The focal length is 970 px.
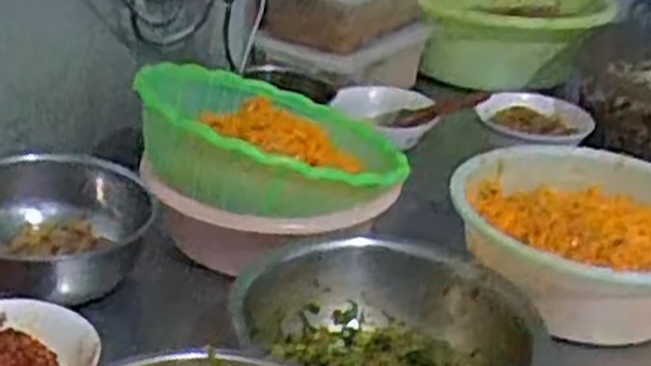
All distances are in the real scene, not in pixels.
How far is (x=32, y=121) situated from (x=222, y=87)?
224mm

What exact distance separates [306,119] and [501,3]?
983mm

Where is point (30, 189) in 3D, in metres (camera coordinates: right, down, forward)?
(-0.310, 0.006, 0.995)

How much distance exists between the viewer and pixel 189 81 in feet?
3.57

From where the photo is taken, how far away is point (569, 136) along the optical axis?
53.29 inches

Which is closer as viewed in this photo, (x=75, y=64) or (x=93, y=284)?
(x=93, y=284)

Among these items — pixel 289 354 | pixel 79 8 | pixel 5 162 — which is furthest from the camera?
pixel 79 8

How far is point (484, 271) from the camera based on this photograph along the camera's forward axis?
881 millimetres

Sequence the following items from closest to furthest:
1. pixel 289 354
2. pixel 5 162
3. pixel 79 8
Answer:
pixel 289 354, pixel 5 162, pixel 79 8

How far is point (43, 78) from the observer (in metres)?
1.00

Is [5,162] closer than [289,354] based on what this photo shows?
No

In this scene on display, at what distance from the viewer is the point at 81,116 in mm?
1062

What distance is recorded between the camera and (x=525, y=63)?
5.368 ft

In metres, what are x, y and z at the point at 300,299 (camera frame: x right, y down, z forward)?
(-0.024, 0.110, 0.912)

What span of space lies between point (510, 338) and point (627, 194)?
1.089 ft

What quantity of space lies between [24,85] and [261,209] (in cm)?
27.9

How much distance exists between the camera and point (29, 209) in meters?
1.00

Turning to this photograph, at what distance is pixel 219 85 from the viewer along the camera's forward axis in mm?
1106

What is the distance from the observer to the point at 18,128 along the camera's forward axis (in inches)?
38.41

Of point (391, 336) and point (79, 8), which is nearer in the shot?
point (391, 336)

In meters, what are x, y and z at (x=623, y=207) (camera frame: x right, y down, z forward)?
(0.315, 0.028, 1.080)

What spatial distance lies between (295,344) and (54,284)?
0.24 m

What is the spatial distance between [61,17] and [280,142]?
0.27 meters
